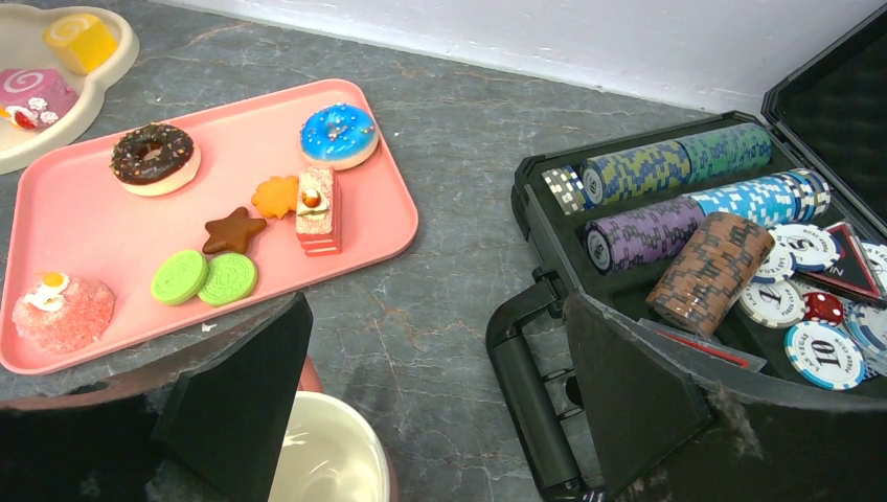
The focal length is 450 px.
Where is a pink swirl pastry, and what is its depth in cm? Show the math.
Location: (38, 98)
Endpoints: (39, 70), (39, 129)
Size in the image = 129 - 70 = 59 px
Actual size ~ 5.7 cm
Depth = focal length * actual size / size in the image = 450 * 5.7 / 59 = 43.5 cm
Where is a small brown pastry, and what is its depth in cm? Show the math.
Location: (232, 230)
Endpoints: (207, 230), (262, 230)
Size in the image = 262 - 207 = 55 px
Actual size ~ 4.3 cm
Depth = focal length * actual size / size in the image = 450 * 4.3 / 55 = 35.2 cm
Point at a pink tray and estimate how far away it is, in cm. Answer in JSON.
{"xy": [72, 203], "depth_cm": 38.4}
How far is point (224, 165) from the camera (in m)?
0.405
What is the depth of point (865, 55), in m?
0.331
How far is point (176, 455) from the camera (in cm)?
7.4
